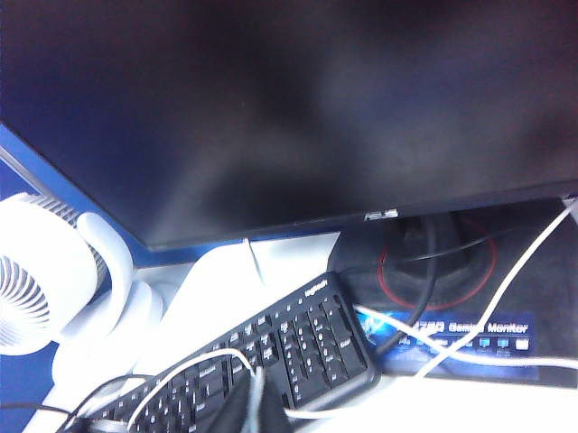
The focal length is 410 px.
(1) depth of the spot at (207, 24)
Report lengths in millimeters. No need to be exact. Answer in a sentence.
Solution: It's about 248mm away.
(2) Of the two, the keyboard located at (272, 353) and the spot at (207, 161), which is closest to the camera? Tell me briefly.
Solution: The spot at (207, 161), by the look of it.
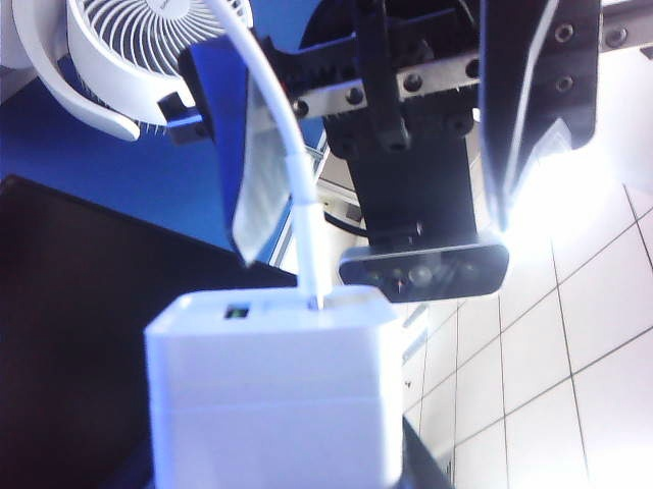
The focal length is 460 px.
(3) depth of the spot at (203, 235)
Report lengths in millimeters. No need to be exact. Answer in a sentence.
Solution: It's about 606mm away.
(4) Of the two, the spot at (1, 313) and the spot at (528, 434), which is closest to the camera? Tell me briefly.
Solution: The spot at (1, 313), by the look of it.
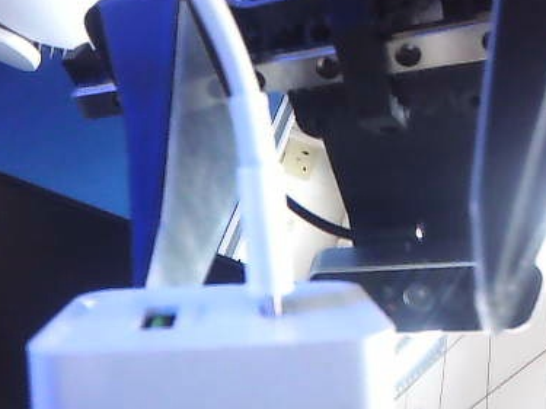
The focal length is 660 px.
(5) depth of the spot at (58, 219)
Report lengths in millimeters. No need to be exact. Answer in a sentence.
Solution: It's about 427mm away.
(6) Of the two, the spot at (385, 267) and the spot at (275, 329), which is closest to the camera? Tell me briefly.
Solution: The spot at (275, 329), by the look of it.
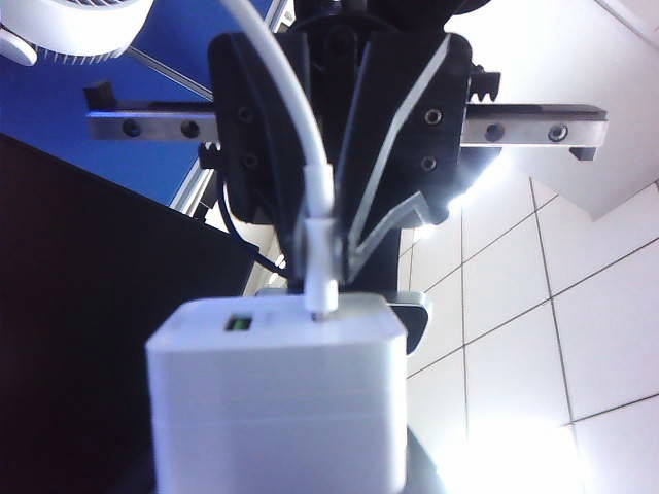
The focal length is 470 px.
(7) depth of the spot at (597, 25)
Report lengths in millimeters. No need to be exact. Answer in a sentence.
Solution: It's about 2215mm away.
